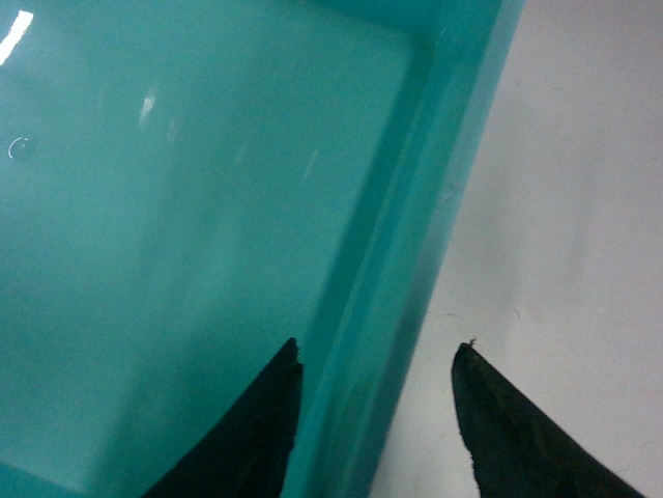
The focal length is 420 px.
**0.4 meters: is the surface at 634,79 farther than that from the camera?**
no

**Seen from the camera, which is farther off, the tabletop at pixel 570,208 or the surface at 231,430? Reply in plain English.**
Of the pair the tabletop at pixel 570,208 and the surface at 231,430, the one farther out is the tabletop at pixel 570,208.

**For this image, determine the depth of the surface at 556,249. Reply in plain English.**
As far as I can tell, the surface at 556,249 is 0.167 meters from the camera.

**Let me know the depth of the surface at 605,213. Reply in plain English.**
The surface at 605,213 appears at a camera distance of 0.172 meters.

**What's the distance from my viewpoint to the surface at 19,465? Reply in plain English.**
The depth of the surface at 19,465 is 0.155 meters.

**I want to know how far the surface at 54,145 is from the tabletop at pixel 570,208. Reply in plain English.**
The direct distance between the surface at 54,145 and the tabletop at pixel 570,208 works out to 0.217 meters.

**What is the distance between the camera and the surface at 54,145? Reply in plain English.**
The surface at 54,145 has a depth from the camera of 0.177 meters.

